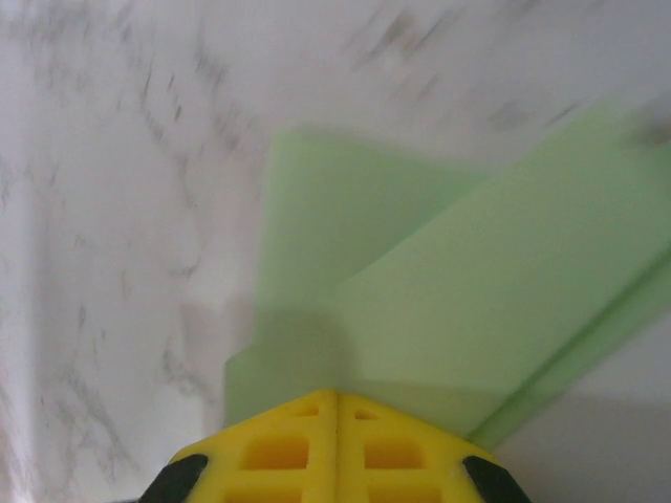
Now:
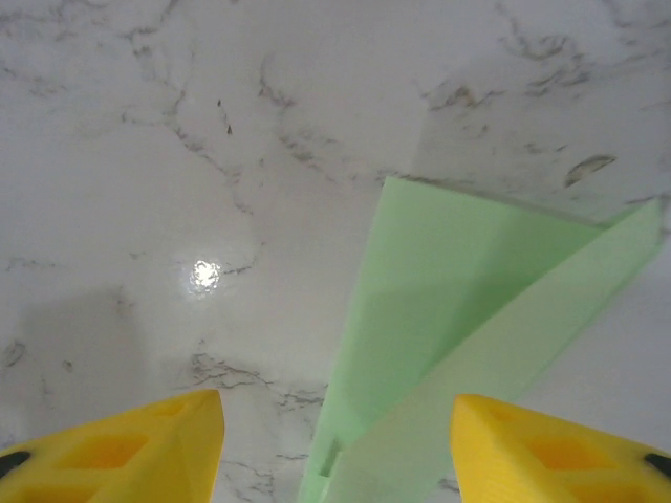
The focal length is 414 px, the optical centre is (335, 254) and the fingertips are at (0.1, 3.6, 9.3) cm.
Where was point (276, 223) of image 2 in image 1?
[213, 219]
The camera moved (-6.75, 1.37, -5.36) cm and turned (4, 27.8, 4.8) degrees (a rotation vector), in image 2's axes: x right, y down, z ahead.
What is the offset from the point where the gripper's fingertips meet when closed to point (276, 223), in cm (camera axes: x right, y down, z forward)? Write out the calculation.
In image 1: (213, 219)
Lens distortion: small
Corrected for the turn = (213, 219) rotated by (-4, -27.8, -4.8) degrees = (-69, 266)
Disparity in x = -69 - 276 = -345 px
Pixels from centre = -69 - 335 = -404 px
Depth = (focal length * move right - pixels from centre * move ahead) / disparity = (414 * (-6.75) - (-404) * (-5.36)) / (-345) = (-2794.5 - 2165.44) / (-345) = -4959.94 / (-345) = 14.4 cm
Right of the camera = (x - centre x) * depth / focal length = (276 - 335) * 14.4 / 414 = -2.1 cm
Down from the camera = (y - centre y) * depth / focal length = (223 - 254) * 14.4 / 414 = -1.1 cm
From the fingertips = (right, down, depth) - fingertips = (-2.1, -1.1, 14.4) - (0.1, 3.6, 9.3) = (-2.2, -4.7, 5.1) cm
Between the fingers? no
